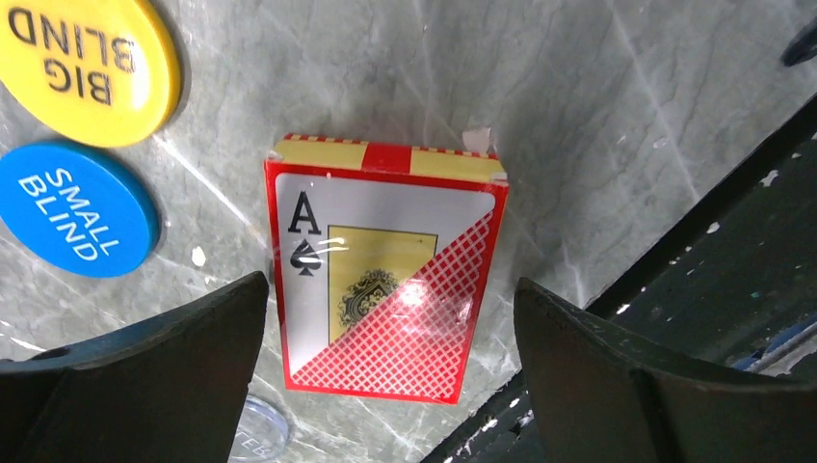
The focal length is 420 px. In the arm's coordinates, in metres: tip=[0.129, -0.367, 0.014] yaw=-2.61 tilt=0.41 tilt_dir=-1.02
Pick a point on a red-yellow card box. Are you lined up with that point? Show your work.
Red-yellow card box: at (386, 209)
Spot straight below the gripper: (390, 282)
Gap right in the image ≈ 0.000 m
Gap up in the image ≈ 0.037 m
Image right, in the arm's axes = (cos(yaw), sin(yaw)) = (cos(-2.61), sin(-2.61)) = (-0.862, -0.507)
Image up, in the arm's axes = (-sin(yaw), cos(yaw)) = (0.507, -0.862)
Move = gap right × image right + gap up × image up = 0.000 × (-0.862, -0.507) + 0.037 × (0.507, -0.862) = (0.019, -0.032) m
Goal = tip + move = (0.129, -0.367) + (0.019, -0.032) = (0.148, -0.399) m
Distance to move = √(0.019² + (-0.032)²) = 0.037 m
Lined up (within 0.02 m)? 0.037 ≥ 0.02, so no
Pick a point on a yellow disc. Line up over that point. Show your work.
Yellow disc: at (89, 62)
Spot straight below the gripper: (390, 282)
Gap right in the image ≈ -0.081 m
Gap up in the image ≈ 0.073 m
Image right, in the arm's axes = (cos(yaw), sin(yaw)) = (cos(-2.61), sin(-2.61)) = (-0.862, -0.507)
Image up, in the arm's axes = (-sin(yaw), cos(yaw)) = (0.507, -0.862)
Move = gap right × image right + gap up × image up = -0.081 × (-0.862, -0.507) + 0.073 × (0.507, -0.862) = (0.107, -0.022) m
Goal = tip + move = (0.129, -0.367) + (0.107, -0.022) = (0.236, -0.389) m
Distance to move = √(0.107² + (-0.022)²) = 0.109 m
Lined up to begin with (within 0.02 m)? 0.109 ≥ 0.02, so no
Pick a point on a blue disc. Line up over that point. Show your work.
Blue disc: at (77, 211)
Spot straight below the gripper: (390, 282)
Gap right in the image ≈ -0.103 m
Gap up in the image ≈ 0.027 m
Image right, in the arm's axes = (cos(yaw), sin(yaw)) = (cos(-2.61), sin(-2.61)) = (-0.862, -0.507)
Image up, in the arm's axes = (-sin(yaw), cos(yaw)) = (0.507, -0.862)
Move = gap right × image right + gap up × image up = -0.103 × (-0.862, -0.507) + 0.027 × (0.507, -0.862) = (0.102, 0.029) m
Goal = tip + move = (0.129, -0.367) + (0.102, 0.029) = (0.231, -0.338) m
Distance to move = √(0.102² + 0.029²) = 0.106 m
Lined up to begin with (within 0.02 m)? 0.106 ≥ 0.02, so no
